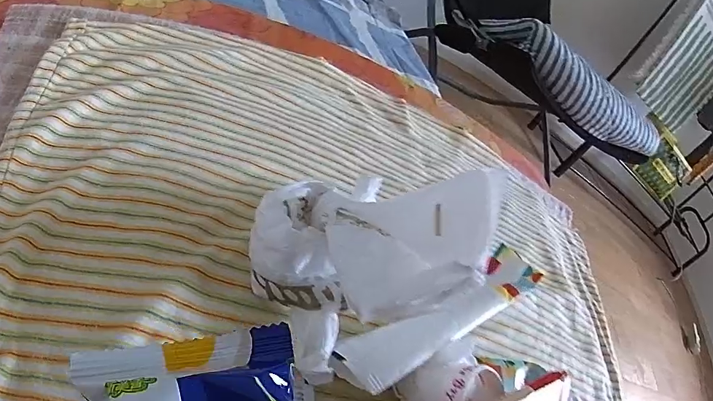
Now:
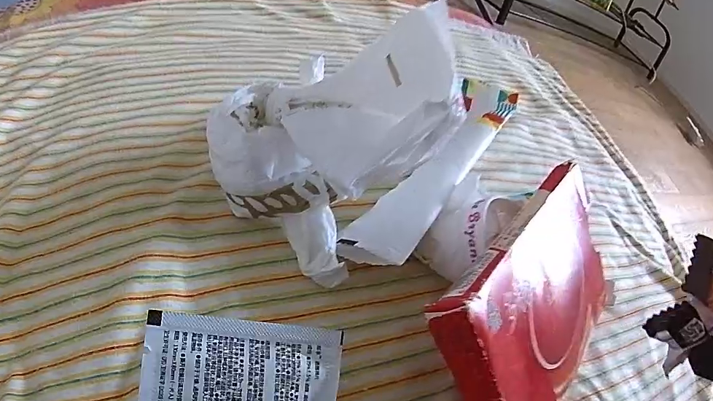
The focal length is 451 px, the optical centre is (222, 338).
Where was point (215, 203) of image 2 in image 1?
[239, 271]
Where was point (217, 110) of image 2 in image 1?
[274, 192]
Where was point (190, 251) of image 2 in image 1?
[202, 306]
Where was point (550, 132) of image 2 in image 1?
[555, 308]
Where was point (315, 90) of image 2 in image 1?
[364, 208]
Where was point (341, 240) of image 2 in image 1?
[334, 351]
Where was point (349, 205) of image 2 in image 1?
[353, 319]
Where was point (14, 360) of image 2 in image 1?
[14, 339]
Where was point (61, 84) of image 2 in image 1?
[146, 93]
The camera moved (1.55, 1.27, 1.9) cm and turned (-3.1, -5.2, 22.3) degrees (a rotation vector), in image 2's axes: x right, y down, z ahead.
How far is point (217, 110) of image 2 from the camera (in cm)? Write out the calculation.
In image 1: (274, 192)
Lens distortion: too large to triangulate
Depth by eye ≈ 18.1 cm
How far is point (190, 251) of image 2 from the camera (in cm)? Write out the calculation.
In image 1: (202, 306)
Lens distortion: small
With the camera's turn undone = (202, 306) rotated by (3.1, 5.2, -22.3) degrees = (227, 284)
Disparity in x = 227 - 190 = 37 px
Pixels from centre = 227 - 222 = 5 px
Depth = (focal length * move right - pixels from centre * move ahead) / disparity = (451 * 1.55 - 5 * 1.9) / 37 = (699.05 - 9.5) / 37 = 689.55 / 37 = 18.6 cm
